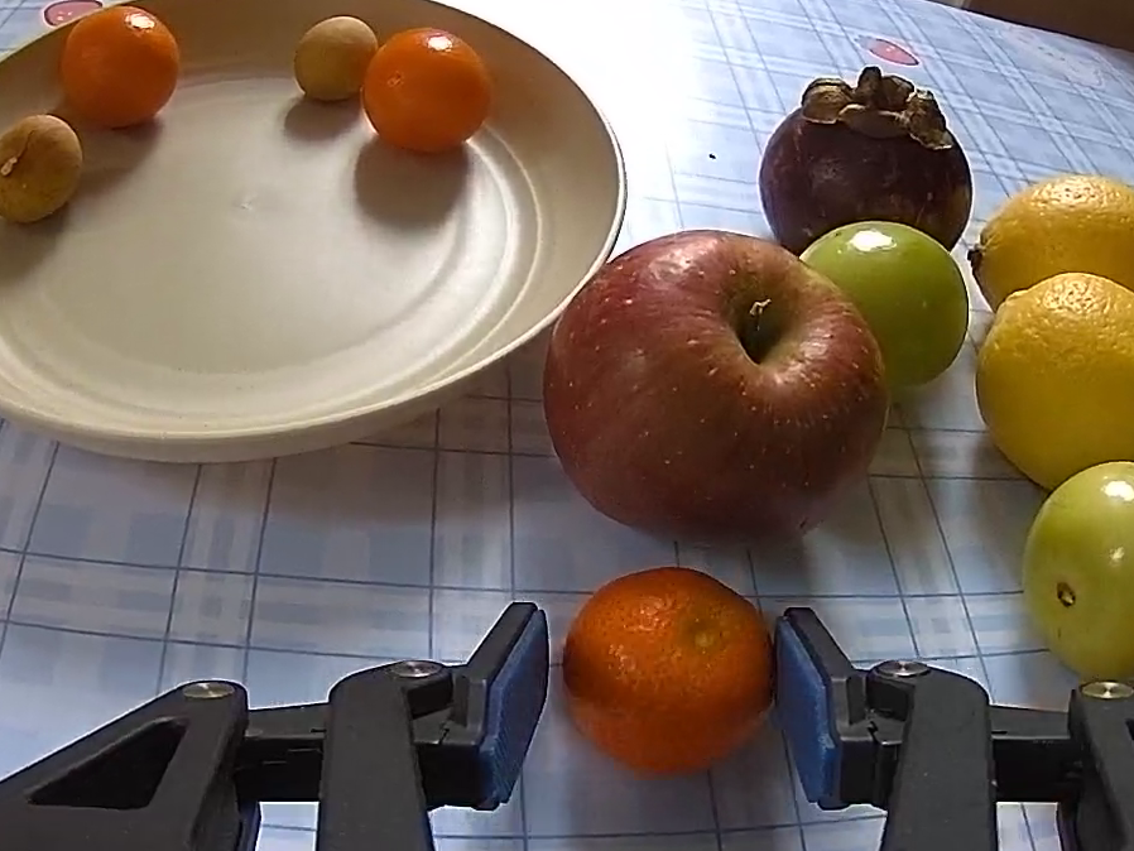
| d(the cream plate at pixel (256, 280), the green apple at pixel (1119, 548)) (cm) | 20.6 |
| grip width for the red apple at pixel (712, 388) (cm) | 6.4 |
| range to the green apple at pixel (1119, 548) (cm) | 17.6 |
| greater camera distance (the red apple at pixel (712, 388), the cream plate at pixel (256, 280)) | cream plate |
